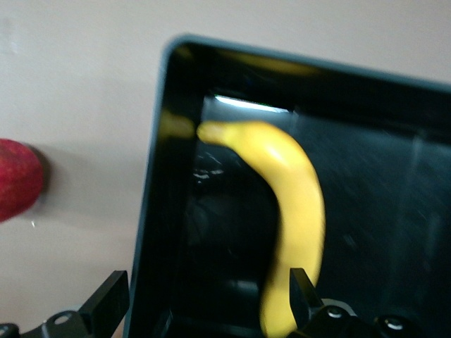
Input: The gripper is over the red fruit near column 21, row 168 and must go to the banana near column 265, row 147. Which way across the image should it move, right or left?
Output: right
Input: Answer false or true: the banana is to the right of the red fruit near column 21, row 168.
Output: true
